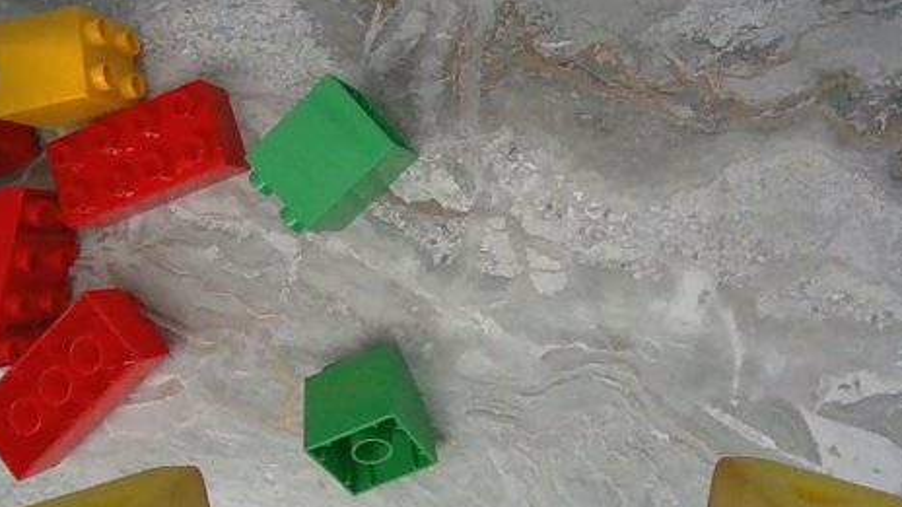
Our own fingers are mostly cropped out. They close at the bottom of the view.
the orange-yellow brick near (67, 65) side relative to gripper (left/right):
left
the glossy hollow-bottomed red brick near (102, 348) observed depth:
25.5 cm
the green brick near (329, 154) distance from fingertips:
15.4 cm
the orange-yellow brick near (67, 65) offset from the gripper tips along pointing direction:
17.9 cm
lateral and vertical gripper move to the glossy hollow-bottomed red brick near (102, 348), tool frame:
left: 11.9 cm; down: 7.9 cm
